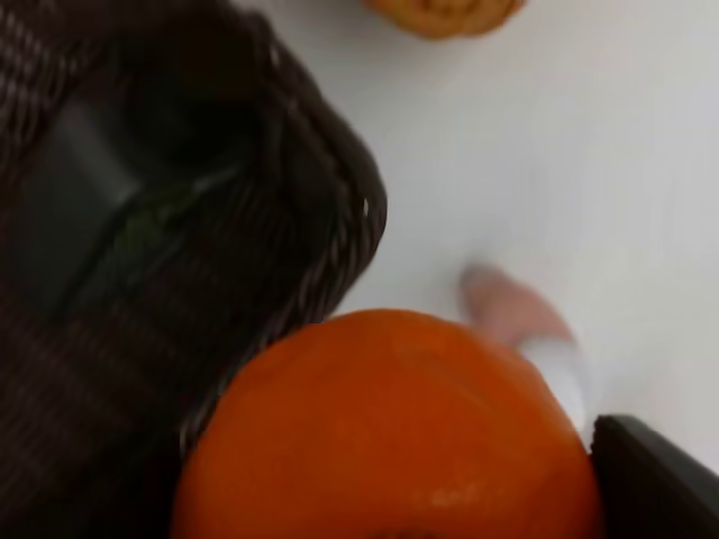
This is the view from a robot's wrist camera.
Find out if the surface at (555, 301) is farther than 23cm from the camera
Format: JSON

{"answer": true}

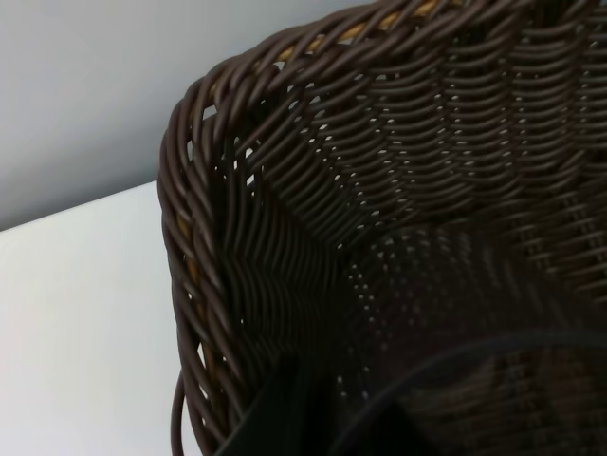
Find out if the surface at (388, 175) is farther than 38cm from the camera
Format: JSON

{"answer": false}

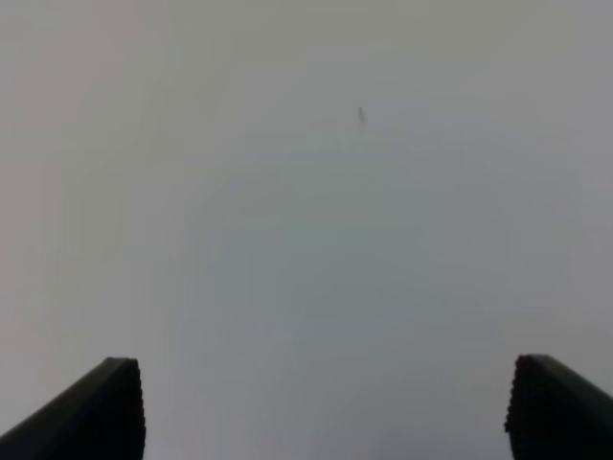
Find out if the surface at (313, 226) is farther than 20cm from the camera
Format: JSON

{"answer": true}

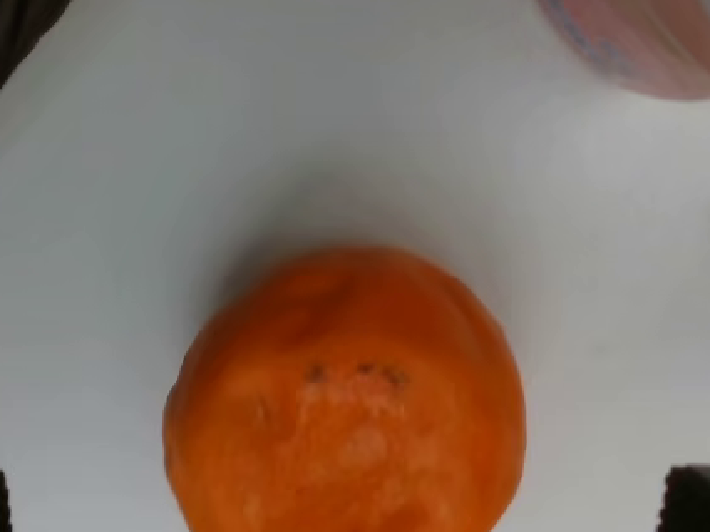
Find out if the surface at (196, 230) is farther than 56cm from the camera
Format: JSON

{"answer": false}

